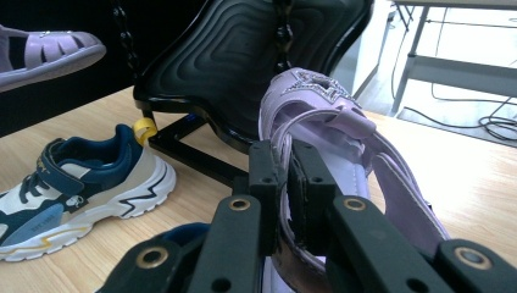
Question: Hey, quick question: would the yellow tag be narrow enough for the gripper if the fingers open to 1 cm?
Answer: No.

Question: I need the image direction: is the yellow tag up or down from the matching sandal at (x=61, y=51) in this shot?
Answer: Down.

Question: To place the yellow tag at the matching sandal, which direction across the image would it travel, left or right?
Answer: Left.

